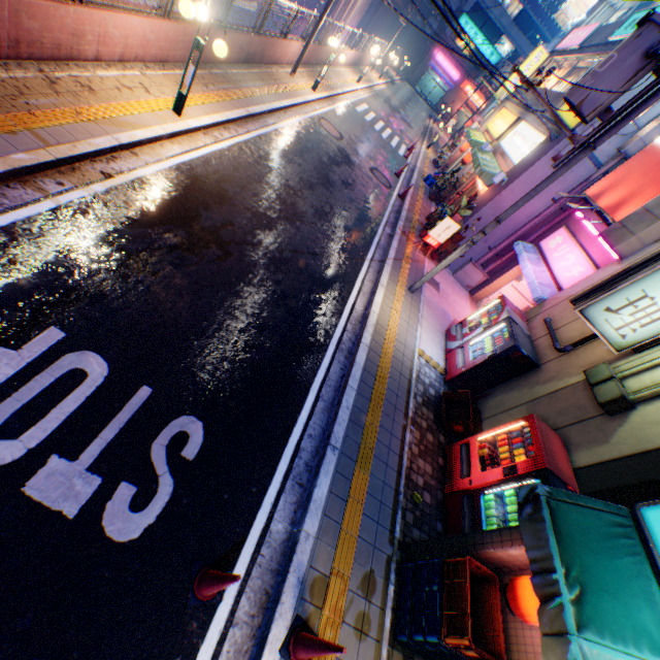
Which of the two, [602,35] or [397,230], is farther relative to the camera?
[602,35]

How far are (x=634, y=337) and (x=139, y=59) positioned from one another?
1236 centimetres

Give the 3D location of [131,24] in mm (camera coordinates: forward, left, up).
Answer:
(7176, 4317, 6649)

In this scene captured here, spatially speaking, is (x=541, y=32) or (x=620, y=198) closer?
(x=620, y=198)

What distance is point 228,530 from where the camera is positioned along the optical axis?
13.7ft

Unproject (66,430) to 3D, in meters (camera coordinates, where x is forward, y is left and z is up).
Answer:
(3.73, 2.98, -1.14)

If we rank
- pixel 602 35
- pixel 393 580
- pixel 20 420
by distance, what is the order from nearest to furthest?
pixel 20 420
pixel 393 580
pixel 602 35

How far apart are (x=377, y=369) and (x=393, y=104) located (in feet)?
105

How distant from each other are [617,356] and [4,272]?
1021 cm

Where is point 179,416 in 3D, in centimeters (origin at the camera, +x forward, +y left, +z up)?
(455, 207, -119)

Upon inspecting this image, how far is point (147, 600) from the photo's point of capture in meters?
3.40

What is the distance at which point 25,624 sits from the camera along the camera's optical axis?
2863mm

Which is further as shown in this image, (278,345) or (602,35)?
(602,35)

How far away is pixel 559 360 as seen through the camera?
25.0 ft

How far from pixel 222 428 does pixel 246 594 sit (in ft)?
6.62

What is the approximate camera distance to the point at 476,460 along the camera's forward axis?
21.2 feet

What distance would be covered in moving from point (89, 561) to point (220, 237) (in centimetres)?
560

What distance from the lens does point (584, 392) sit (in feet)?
21.8

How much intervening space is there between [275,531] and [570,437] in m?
5.65

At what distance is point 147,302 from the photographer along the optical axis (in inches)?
203

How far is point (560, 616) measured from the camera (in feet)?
8.93

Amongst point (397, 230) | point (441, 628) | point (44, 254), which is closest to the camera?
point (441, 628)

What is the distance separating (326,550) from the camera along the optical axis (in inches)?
181
